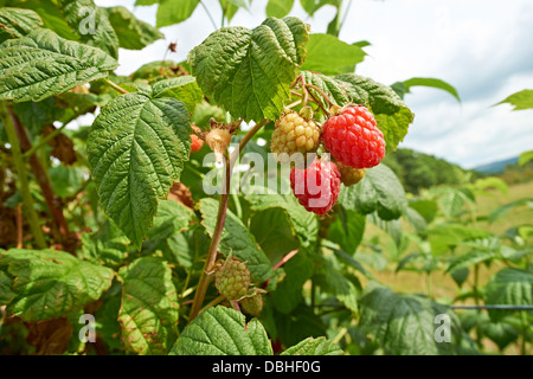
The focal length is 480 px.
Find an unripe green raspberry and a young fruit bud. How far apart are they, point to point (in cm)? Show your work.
Unripe green raspberry: pixel (295, 135), depth ≈ 15.7 cm
Young fruit bud: pixel (232, 278), depth ≈ 16.9 cm
Difference across the image ≈ 5.4 cm
Depth difference = 16.9 − 15.7 = 1.2 cm
Straight-line distance = √(difference across the image² + depth difference²) = √(5.4² + 1.2²) = 5.5 cm
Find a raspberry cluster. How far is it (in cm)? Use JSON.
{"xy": [341, 146], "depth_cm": 15.7}
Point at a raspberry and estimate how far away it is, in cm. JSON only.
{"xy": [354, 137], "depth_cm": 15.3}
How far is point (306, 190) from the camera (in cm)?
16.9
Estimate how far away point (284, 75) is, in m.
0.152
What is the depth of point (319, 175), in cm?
17.0
